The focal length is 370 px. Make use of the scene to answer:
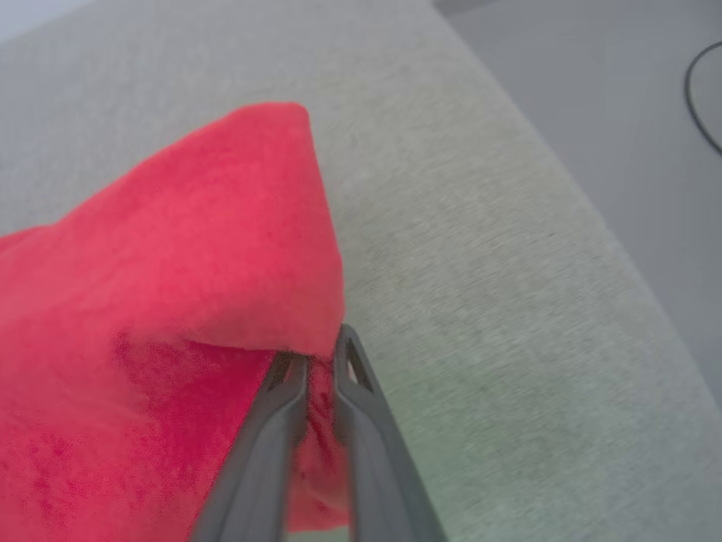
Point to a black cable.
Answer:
(687, 87)

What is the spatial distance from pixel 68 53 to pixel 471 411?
0.334m

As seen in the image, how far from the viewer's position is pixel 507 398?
15.9 centimetres

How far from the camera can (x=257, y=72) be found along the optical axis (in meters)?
0.217

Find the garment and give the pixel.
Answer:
[137, 300]

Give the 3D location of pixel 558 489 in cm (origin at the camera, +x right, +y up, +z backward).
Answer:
(7.4, -8.3, -14.8)

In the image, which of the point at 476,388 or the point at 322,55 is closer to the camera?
the point at 476,388

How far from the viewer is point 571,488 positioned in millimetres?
148

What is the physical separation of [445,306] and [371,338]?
0.036 m

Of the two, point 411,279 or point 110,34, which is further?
point 110,34

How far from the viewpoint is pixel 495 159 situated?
195 millimetres

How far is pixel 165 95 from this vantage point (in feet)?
0.689

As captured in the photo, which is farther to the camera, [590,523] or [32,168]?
[32,168]

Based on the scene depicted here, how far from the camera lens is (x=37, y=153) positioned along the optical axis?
0.626ft

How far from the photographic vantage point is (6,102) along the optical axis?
0.689ft

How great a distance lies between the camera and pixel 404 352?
16.2 centimetres

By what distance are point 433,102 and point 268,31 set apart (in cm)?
12.1

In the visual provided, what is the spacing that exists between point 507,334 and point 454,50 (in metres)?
0.165

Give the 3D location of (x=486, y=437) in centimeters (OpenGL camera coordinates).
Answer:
(4.9, -6.6, -15.3)
